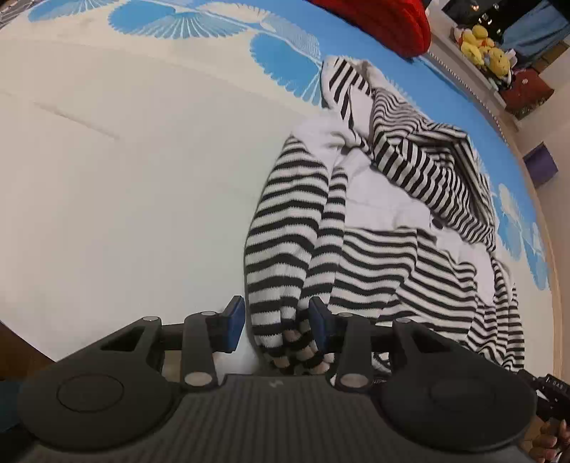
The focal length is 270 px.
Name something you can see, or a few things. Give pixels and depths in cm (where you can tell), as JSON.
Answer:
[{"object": "bed sheet", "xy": [124, 177], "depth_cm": 20.4}, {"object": "folded red blanket", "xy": [385, 21]}, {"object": "striped sleeve", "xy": [281, 242], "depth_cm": 20.3}, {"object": "purple box", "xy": [539, 165]}]

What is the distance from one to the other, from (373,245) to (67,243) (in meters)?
0.290

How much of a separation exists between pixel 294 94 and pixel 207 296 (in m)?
0.291

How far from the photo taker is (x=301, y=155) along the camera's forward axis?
24.6 centimetres

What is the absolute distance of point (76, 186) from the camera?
0.182m

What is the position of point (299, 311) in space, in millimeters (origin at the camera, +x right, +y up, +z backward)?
(15, -53, -187)

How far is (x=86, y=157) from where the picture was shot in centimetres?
19.4

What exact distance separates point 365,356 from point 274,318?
0.114 m

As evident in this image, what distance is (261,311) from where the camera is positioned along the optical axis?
7.26 inches

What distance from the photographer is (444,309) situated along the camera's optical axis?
0.277 metres

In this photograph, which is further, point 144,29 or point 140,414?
point 144,29

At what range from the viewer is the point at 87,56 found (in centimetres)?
23.0

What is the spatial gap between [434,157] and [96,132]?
483 millimetres

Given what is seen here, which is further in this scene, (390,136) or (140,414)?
(390,136)

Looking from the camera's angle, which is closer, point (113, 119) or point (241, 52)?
point (113, 119)

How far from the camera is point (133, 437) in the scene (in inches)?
1.41

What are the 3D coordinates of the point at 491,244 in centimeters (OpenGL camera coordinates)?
(40.8, -1.2, -38.4)

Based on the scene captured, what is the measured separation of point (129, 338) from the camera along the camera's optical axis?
0.256 feet
